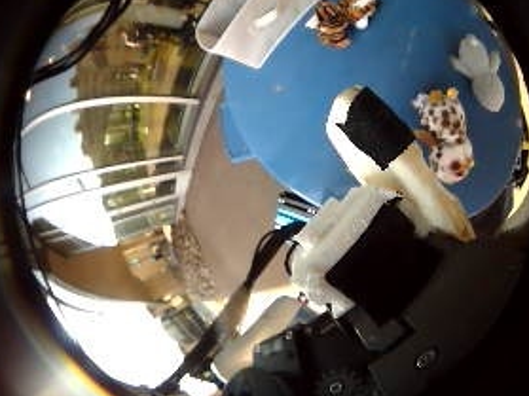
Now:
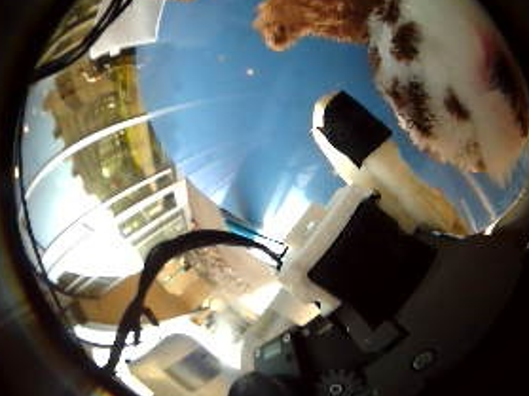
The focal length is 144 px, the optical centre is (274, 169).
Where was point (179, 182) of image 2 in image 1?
[184, 171]
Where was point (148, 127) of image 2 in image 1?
[169, 110]
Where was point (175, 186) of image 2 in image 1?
[180, 174]
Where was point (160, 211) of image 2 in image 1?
[153, 194]
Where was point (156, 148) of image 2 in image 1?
[170, 132]
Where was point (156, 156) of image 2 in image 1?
[167, 140]
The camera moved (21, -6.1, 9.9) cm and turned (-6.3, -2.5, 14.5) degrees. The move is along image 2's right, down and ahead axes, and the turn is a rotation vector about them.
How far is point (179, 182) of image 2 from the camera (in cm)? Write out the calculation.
Same point in image 1: (184, 171)
Lens distortion: too large to triangulate
Depth: about 245.6 cm
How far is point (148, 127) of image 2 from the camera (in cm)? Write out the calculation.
Same point in image 1: (169, 110)
Lens distortion: too large to triangulate
Depth: about 147.5 cm
